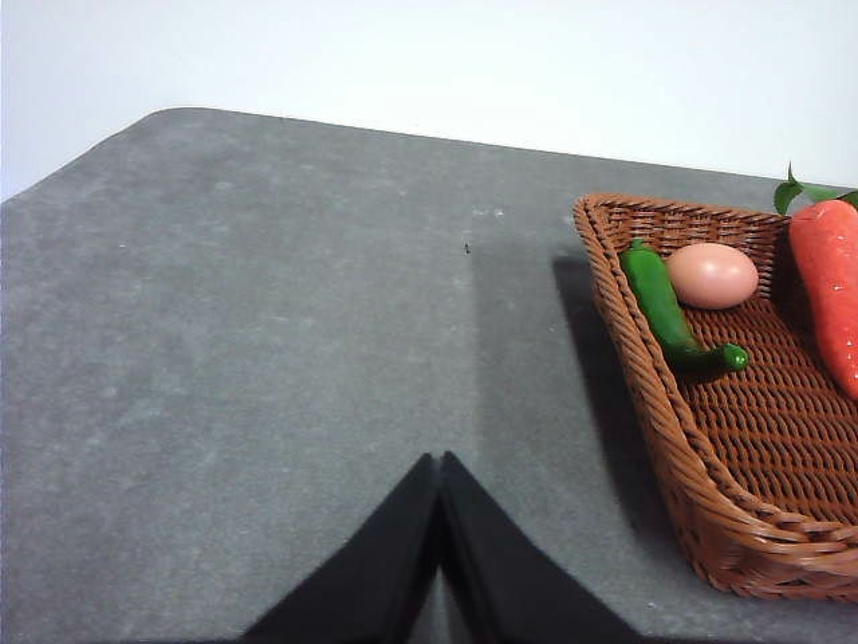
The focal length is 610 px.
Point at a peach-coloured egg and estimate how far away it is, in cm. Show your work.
Pixel: (712, 274)
Edge pixels: (712, 243), (712, 309)
Span in pixels = 309 − 243 = 66 px
Physical span ≈ 4.3 cm
Distance = focal length × physical span / span in pixels = 610 × 4.3 / 66 = 39.7 cm
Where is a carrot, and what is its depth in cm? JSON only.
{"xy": [829, 289], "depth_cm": 37.2}
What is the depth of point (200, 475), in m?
0.262
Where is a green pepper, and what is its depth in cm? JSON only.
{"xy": [666, 311], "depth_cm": 35.0}
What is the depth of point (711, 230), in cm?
43.3
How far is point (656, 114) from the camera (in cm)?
70.5
